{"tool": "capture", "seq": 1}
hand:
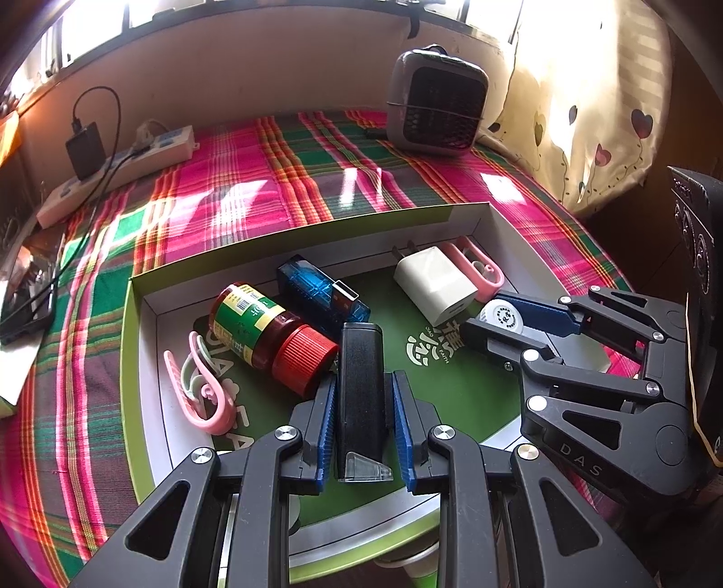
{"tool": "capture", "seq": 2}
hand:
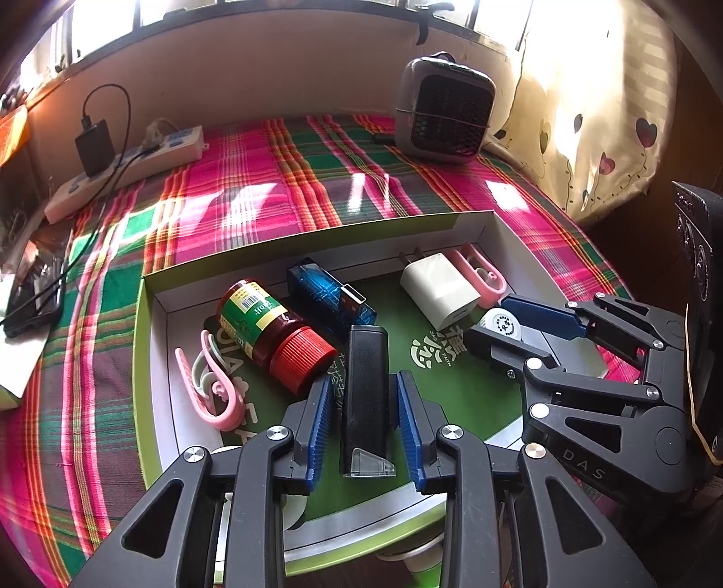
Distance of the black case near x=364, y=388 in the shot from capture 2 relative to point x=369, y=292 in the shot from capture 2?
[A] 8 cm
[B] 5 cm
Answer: [A]
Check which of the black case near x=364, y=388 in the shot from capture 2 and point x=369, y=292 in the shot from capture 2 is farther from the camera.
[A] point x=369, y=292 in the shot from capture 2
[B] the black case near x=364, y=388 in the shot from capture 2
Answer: [A]
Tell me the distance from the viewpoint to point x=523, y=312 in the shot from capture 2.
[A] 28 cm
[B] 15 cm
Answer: [B]
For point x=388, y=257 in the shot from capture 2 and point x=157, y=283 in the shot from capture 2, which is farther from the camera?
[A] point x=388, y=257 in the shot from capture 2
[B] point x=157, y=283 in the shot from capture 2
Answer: [A]
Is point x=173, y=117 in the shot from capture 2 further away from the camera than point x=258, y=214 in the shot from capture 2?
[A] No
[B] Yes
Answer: [B]
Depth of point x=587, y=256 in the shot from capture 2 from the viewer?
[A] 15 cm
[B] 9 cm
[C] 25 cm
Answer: [C]
